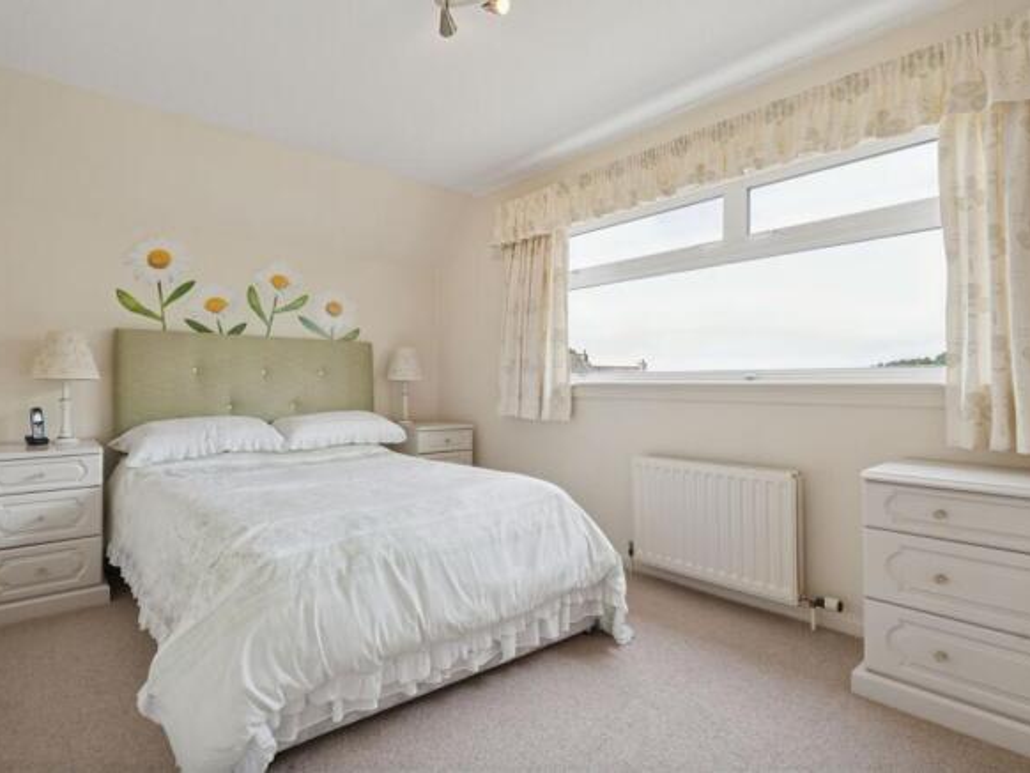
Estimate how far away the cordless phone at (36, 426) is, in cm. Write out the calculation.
Edge pixels: (32, 407), (39, 446)
Real size across the view ~ 17.4 cm
Apparent size = sqrt((39 - 32)**2 + (446 - 407)**2) = 40 px
Focal length ~ 510 px
Distance from the camera = focal length * real size / apparent size = 510 * 17.4 / 40 = 221.8 cm
